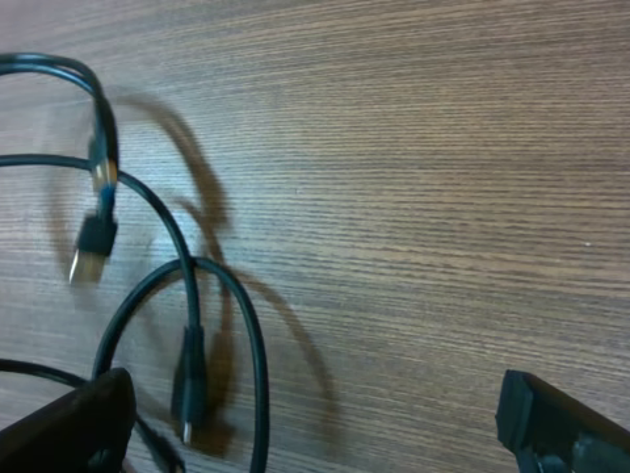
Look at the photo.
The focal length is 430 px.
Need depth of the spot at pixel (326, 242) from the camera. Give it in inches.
8.0 in

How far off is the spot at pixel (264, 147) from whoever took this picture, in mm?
228 mm

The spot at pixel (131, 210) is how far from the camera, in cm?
24.8 cm

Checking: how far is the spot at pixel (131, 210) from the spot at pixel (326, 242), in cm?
12.1 cm

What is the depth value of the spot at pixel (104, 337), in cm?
23.2 cm

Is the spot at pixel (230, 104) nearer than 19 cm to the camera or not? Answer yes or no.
no

